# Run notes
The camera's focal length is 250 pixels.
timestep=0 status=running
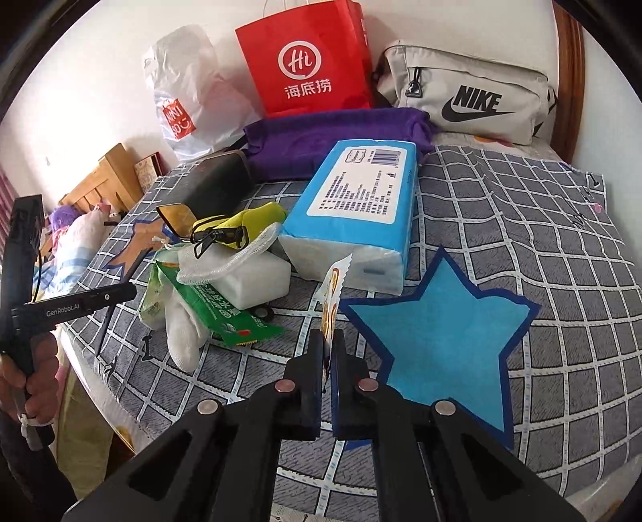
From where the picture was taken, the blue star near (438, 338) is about 15.7 centimetres away.
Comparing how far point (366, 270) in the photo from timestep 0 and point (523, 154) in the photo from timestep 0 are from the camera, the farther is point (523, 154) in the photo from timestep 0.
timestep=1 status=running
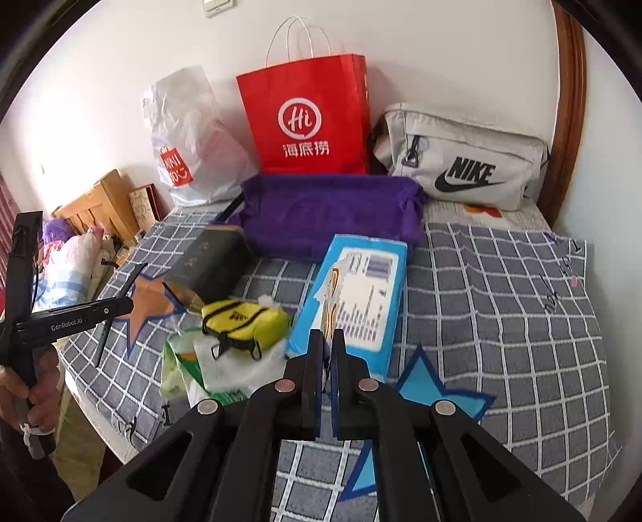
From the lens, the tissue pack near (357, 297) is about 23.4 centimetres away.
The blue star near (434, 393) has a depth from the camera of 20.7 centimetres.
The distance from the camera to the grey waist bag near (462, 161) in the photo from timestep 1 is 36.1 centimetres.
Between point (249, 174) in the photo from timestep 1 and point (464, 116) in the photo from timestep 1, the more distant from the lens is point (249, 174) in the photo from timestep 1.
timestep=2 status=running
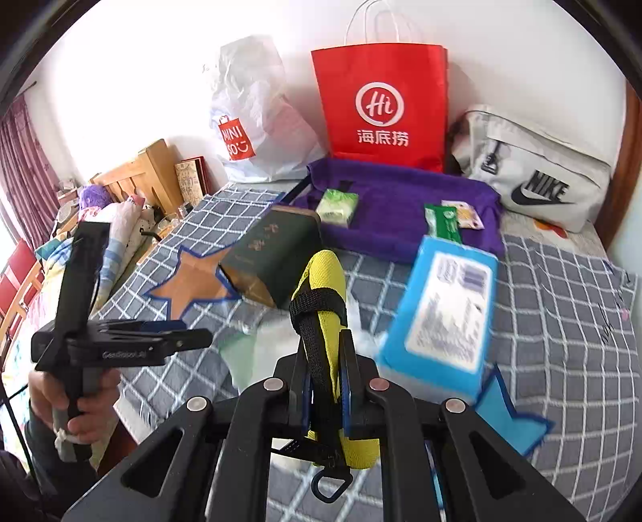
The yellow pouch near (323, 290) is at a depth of 11.2 centimetres.
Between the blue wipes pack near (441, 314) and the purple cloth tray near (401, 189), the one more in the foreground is the blue wipes pack.
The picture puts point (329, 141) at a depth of 45.9 centimetres.
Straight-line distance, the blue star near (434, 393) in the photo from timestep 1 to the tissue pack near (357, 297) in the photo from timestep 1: 12.6 centimetres.
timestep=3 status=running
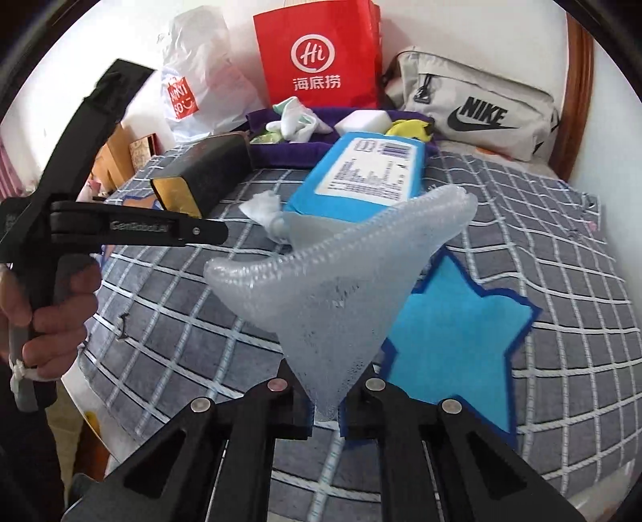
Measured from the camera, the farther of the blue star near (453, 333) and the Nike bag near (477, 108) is the Nike bag.
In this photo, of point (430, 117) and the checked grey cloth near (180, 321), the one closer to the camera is the checked grey cloth near (180, 321).
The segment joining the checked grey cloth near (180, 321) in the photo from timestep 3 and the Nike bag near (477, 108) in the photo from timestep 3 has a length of 52.8 centimetres.
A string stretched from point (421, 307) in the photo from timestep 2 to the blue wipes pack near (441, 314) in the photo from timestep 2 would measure 1.9 centimetres.
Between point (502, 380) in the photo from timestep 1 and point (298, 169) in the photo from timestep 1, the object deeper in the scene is point (298, 169) in the photo from timestep 1.
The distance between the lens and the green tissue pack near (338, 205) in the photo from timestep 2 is 36.7 centimetres.
